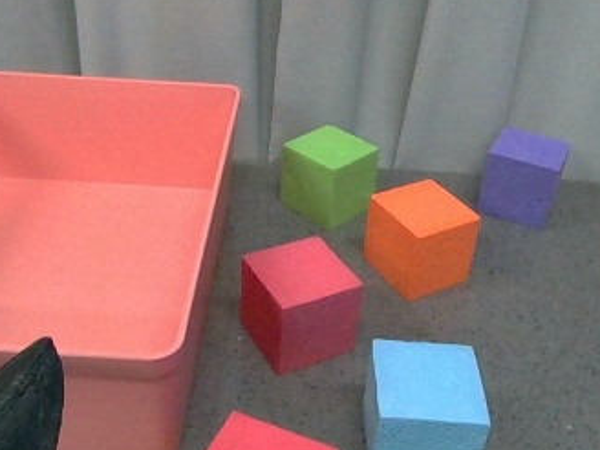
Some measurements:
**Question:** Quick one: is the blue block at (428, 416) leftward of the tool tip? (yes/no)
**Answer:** no

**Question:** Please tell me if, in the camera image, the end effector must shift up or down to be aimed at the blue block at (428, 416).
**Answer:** down

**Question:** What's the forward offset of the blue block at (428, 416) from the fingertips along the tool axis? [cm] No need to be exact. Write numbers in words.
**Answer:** twenty-one centimetres

